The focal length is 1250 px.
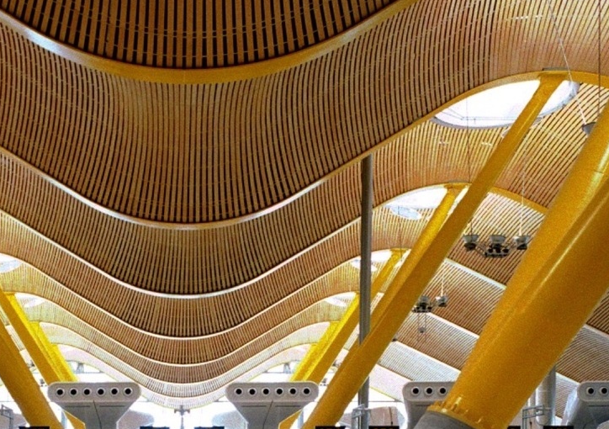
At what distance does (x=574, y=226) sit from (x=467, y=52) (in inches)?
534

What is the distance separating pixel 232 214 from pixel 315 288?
23025mm

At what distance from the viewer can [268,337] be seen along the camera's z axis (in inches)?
2350

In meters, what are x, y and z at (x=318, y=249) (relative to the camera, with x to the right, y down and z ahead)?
(0.45, 1.16, 41.62)

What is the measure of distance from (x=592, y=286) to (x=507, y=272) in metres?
31.9

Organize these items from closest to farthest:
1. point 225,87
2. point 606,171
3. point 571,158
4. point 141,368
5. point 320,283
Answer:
point 606,171
point 225,87
point 571,158
point 320,283
point 141,368

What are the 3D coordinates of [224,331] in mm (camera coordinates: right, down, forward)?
(-3196, 4674, 49763)

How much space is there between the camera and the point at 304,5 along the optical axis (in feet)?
57.0

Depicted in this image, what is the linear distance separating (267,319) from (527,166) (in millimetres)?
22165

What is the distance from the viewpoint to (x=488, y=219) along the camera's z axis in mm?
39915

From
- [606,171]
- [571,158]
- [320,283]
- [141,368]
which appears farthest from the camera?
[141,368]

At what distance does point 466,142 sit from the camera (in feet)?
107

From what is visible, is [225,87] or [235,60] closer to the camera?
[235,60]

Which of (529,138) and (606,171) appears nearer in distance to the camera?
(606,171)

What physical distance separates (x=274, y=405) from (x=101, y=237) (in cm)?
1096

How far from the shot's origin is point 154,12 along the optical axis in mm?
17181

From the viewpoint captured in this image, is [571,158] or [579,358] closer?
[571,158]

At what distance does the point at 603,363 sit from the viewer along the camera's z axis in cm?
4966

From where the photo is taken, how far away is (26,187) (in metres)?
32.4

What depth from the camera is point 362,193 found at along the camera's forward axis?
29752 millimetres

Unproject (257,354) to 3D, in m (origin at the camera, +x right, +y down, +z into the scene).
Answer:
(-2.48, 7.44, 66.53)

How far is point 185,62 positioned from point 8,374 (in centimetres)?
1601

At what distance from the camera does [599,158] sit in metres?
15.3
